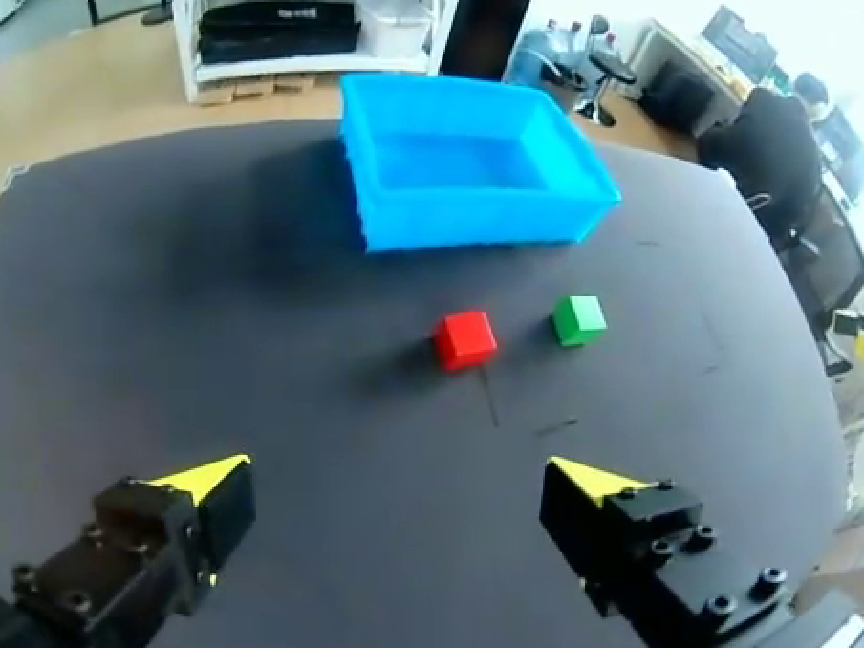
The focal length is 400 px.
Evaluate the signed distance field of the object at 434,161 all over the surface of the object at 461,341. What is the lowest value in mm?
71
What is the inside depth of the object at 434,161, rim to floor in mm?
66
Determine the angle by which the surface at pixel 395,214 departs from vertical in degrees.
5
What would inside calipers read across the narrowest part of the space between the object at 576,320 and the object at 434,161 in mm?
64
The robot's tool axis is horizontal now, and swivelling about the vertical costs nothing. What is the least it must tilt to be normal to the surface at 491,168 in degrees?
88
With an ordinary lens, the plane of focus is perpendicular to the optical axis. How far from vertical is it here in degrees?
60
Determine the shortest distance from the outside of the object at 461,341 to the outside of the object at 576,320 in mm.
72
